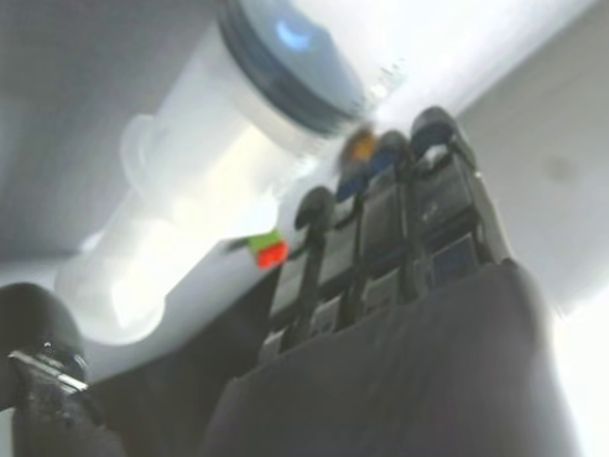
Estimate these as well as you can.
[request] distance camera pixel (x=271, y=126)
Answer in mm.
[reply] 150
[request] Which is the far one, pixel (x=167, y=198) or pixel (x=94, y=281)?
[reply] pixel (x=94, y=281)
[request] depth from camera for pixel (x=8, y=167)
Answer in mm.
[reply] 185
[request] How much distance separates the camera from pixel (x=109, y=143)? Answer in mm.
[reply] 206
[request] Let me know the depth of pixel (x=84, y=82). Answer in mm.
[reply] 170
